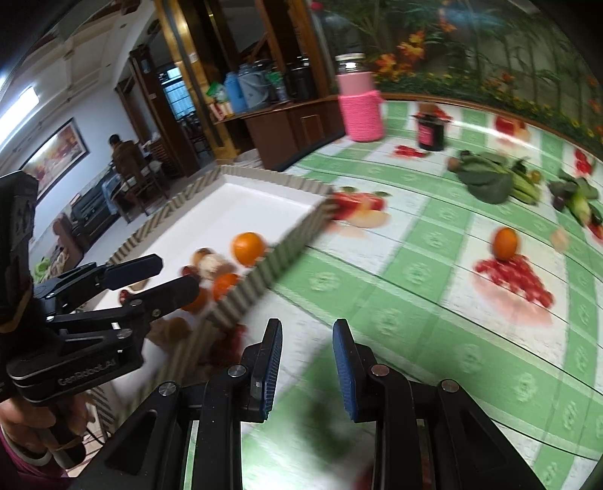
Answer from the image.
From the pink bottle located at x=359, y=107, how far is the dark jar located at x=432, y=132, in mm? Around 139 millimetres.
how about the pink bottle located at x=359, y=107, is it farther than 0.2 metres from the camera yep
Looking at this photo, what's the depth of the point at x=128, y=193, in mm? Depth: 2380 millimetres.
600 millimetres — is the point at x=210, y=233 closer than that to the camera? yep
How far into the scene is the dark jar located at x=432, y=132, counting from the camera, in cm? Roughly 30.3 centimetres from the viewpoint.
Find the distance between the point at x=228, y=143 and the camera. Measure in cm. I'd say 180.6 centimetres.
